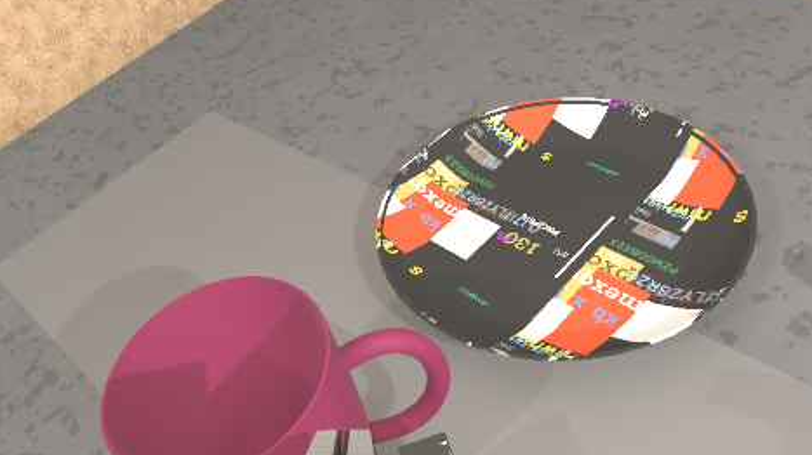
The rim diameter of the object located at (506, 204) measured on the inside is 20.0 centimeters.
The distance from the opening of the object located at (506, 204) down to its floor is 1.7 centimeters.
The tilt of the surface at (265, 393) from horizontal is 84°.
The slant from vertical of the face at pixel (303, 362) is 3°.
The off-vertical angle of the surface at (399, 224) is 57°.
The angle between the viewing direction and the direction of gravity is 46°.
